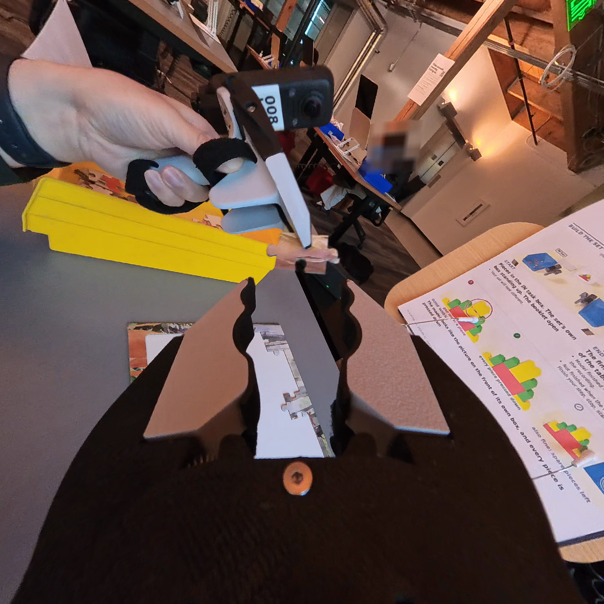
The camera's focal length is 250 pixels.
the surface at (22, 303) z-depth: 9.4 inches
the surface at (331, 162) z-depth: 92.9 inches
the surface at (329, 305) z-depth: 22.2 inches
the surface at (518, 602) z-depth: 1.4 inches
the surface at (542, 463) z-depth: 10.4 inches
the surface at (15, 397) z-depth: 7.9 inches
